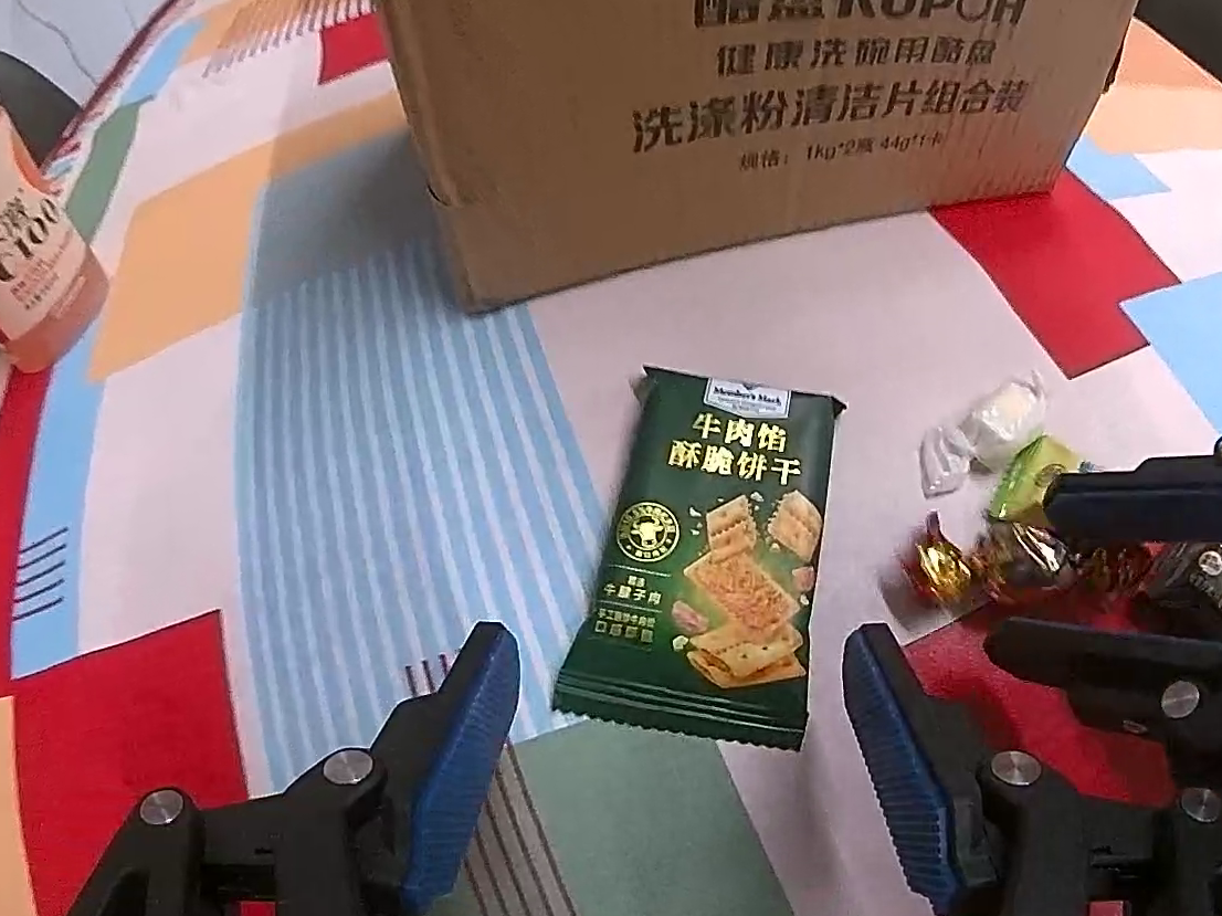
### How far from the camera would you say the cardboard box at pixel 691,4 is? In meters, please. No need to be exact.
Approximately 0.13 meters.

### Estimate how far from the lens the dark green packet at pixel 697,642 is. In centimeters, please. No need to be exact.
Approximately 14 centimeters.

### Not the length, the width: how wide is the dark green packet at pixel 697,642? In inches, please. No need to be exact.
Approximately 2 inches.

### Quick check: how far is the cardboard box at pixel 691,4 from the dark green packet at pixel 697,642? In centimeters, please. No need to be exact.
Approximately 14 centimeters.

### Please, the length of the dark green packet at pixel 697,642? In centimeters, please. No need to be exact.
Approximately 8 centimeters.

